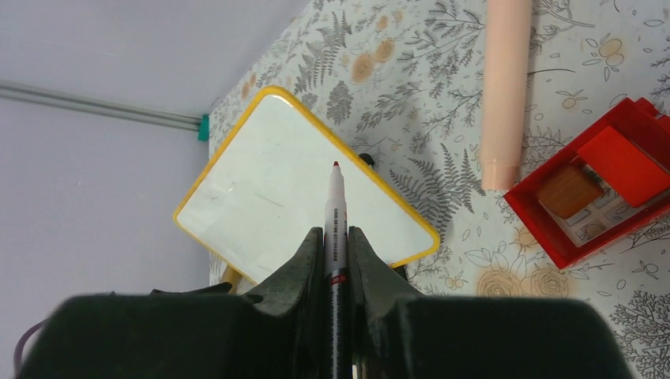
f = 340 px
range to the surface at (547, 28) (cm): 27
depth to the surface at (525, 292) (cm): 27
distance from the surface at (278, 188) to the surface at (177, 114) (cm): 74
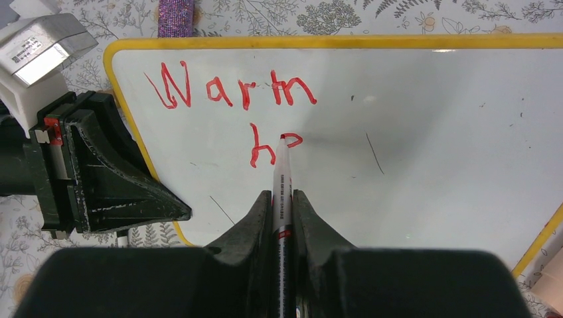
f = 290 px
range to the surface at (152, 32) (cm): 39
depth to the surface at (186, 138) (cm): 21
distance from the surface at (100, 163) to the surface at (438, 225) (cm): 25
